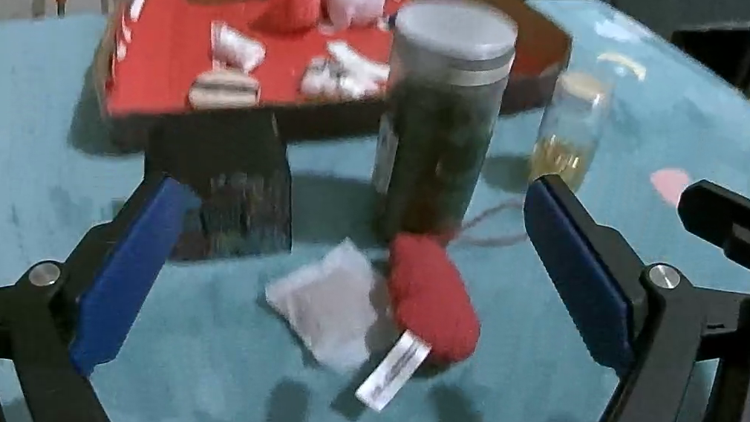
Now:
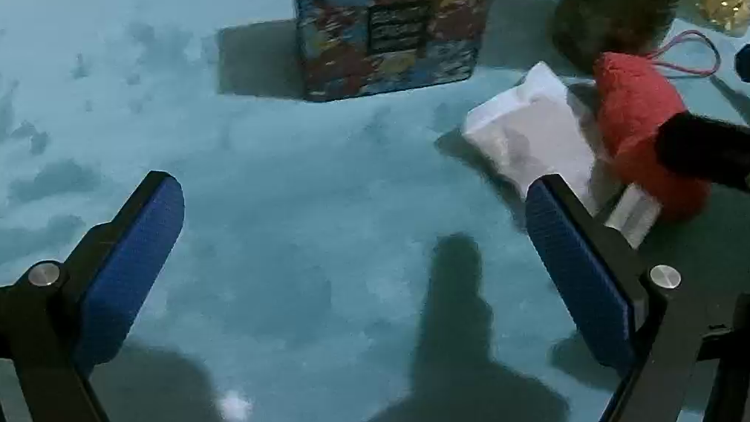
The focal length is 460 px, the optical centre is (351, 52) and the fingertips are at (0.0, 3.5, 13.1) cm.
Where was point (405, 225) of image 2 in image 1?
[225, 355]
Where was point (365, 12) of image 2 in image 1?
[198, 212]
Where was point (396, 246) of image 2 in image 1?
[218, 367]
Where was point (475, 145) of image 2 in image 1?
[275, 307]
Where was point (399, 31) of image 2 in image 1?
[225, 224]
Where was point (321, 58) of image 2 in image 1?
[173, 236]
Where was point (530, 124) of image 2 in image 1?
[322, 291]
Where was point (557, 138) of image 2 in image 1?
[345, 301]
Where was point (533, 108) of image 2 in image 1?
[330, 278]
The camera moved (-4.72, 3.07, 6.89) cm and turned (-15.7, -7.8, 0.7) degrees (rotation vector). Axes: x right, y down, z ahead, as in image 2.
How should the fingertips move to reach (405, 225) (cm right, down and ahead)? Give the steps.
Match in image 1: (225, 355)
Lens distortion: too large to triangulate
Depth ≈ 13.6 cm
Right of the camera ≈ 1.7 cm
Down from the camera ≈ 5.4 cm
From the fingertips = (right, down, depth) - fingertips = (1.7, 5.4, 13.6) - (0.0, 3.5, 13.1) = (1.7, 1.9, 0.5) cm
Is that point where the fingertips would close? no
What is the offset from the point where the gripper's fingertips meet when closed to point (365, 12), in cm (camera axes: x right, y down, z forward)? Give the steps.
Match in image 1: (198, 212)
Lens distortion: too large to triangulate
Depth ≈ 14.9 cm
Right of the camera = (x - centre x) × depth / focal length = (365 - 351) × 14.9 / 460 = 0.5 cm
Down from the camera = (y - centre y) × depth / focal length = (12 - 52) × 14.9 / 460 = -1.3 cm
From the fingertips = (right, down, depth) - fingertips = (0.5, -1.3, 14.9) - (0.0, 3.5, 13.1) = (0.5, -4.8, 1.8) cm
Is that point where the fingertips would close? no
